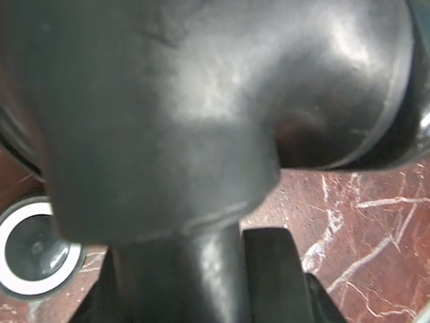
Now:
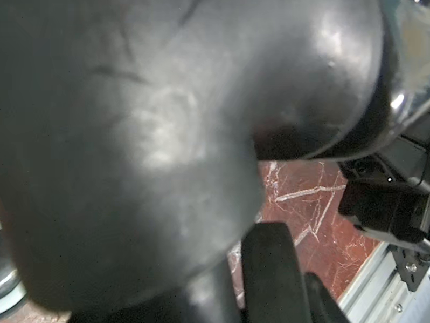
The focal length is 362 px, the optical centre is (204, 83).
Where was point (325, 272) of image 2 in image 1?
[406, 284]
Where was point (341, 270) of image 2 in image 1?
[423, 283]
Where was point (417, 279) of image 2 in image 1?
out of view
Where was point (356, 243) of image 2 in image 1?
out of view
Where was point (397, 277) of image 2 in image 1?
out of view
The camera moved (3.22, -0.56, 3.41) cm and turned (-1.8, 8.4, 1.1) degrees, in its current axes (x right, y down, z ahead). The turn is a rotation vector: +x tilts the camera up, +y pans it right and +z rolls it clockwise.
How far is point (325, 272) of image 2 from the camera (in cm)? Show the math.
Match in image 1: (406, 284)
Lens distortion: small, but non-square pixels can throw off triangulation
Depth ≈ 39.9 cm
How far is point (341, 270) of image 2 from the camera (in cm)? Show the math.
Match in image 1: (423, 283)
Lens distortion: small, but non-square pixels can throw off triangulation
Depth ≈ 41.4 cm
